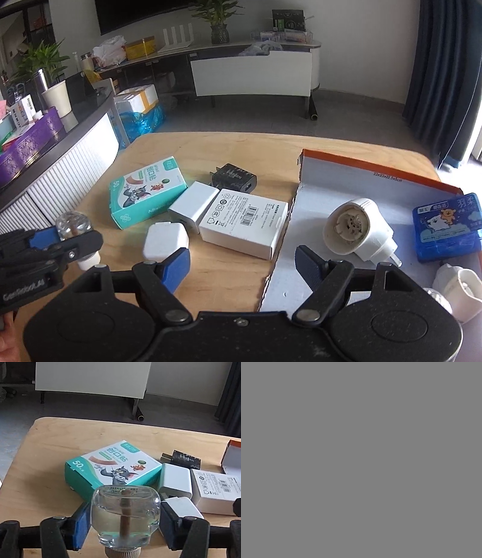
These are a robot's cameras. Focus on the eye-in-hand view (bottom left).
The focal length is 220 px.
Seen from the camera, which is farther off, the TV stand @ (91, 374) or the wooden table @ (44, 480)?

TV stand

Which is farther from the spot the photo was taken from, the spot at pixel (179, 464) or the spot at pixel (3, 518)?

spot at pixel (179, 464)

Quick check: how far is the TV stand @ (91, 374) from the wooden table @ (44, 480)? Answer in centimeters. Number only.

93.3

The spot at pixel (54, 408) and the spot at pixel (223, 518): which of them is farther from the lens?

spot at pixel (54, 408)

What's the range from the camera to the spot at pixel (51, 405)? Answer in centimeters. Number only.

136.8

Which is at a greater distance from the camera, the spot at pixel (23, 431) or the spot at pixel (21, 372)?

spot at pixel (21, 372)

